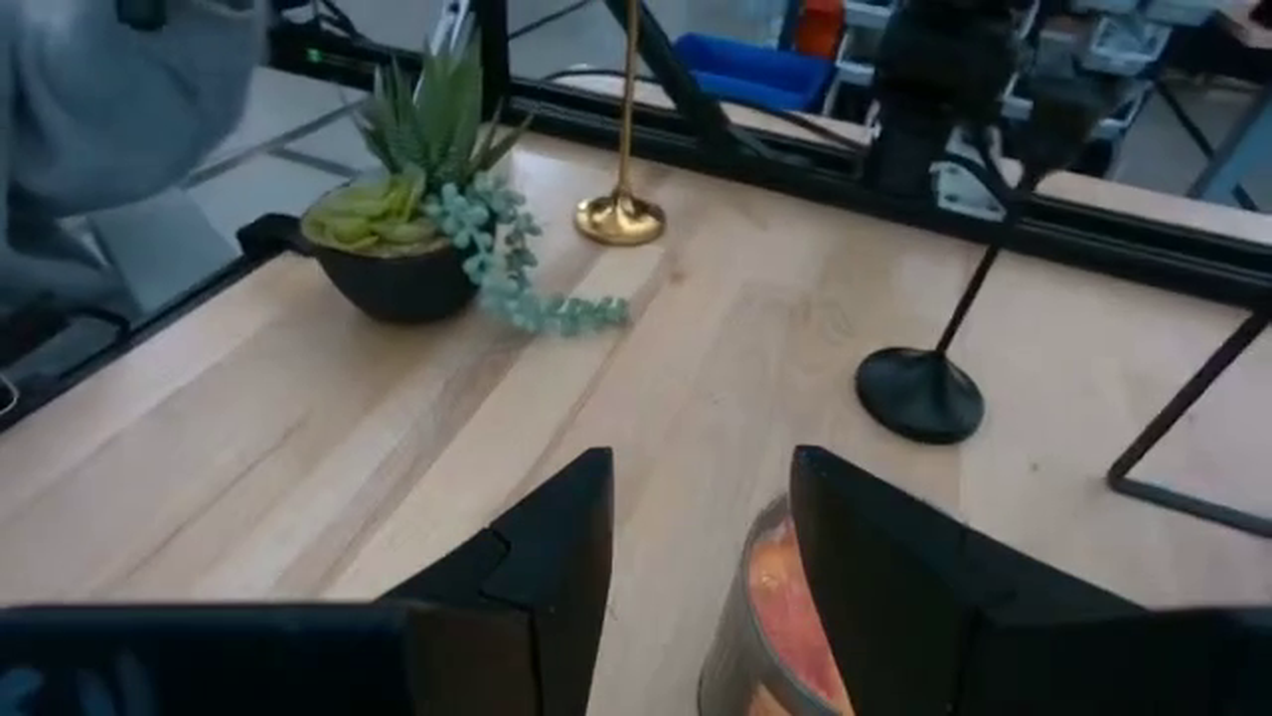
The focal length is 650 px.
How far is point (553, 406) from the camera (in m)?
0.334
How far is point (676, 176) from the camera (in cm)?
54.6
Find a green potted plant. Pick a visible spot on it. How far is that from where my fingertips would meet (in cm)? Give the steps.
Where the fingertips would meet: pixel (701, 476), depth ≈ 10.9 cm
Green potted plant: pixel (422, 231), depth ≈ 32.6 cm
Ahead = object depth - fingertip depth = 32.6 - 10.9 = 21.7 cm
Right of the fingertips ≈ -12.1 cm
Down from the fingertips ≈ -8.7 cm
Total distance = sqrt(ahead^2 + right^2 + down^2) = sqrt(21.7^2 + (-12.1)^2 + (-8.7)^2) = 26.3 cm
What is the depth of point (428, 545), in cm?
26.9
